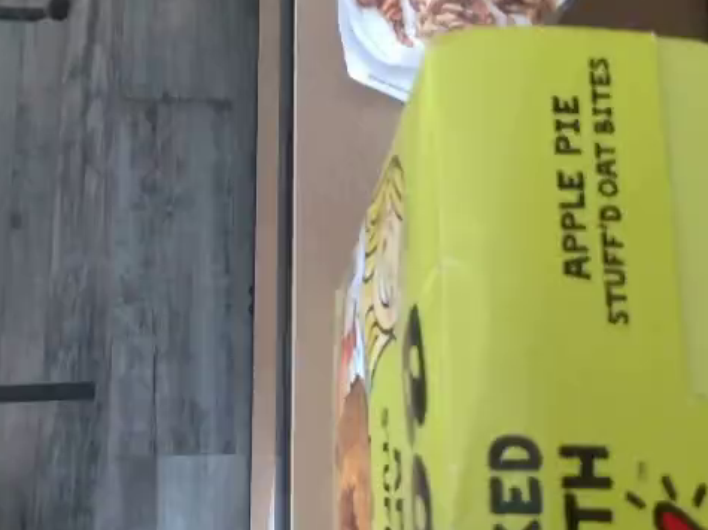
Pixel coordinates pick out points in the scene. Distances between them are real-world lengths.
(1) Point (78, 529) is how far from point (389, 58)?
Solution: Best guess: 78.5 cm.
(2) Depth of point (389, 131) from the viewer?
Solution: 30.2 cm from the camera.
(3) Quick check: how far is point (40, 460) from point (431, 11)?
Solution: approx 81.9 cm
(4) How far from the camera would you say point (300, 509) is?
Solution: The depth is 26.1 cm.
(5) Do you think point (327, 173) or point (431, 11) is closer to the camera?
Solution: Pretty sure it's point (431, 11).
(6) Need depth of point (40, 460) from the camera.
Solution: Around 93.9 cm.
